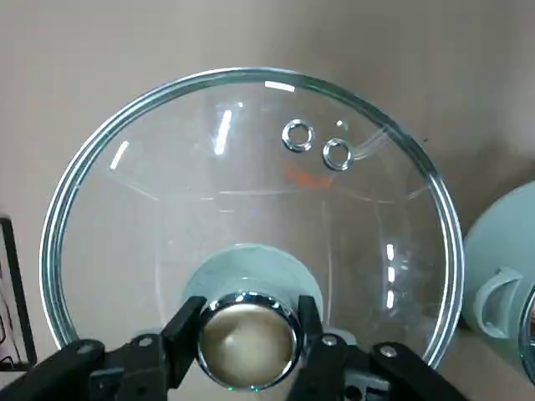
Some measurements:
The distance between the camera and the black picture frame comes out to 18.0 inches.
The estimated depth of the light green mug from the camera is 13.1 inches.
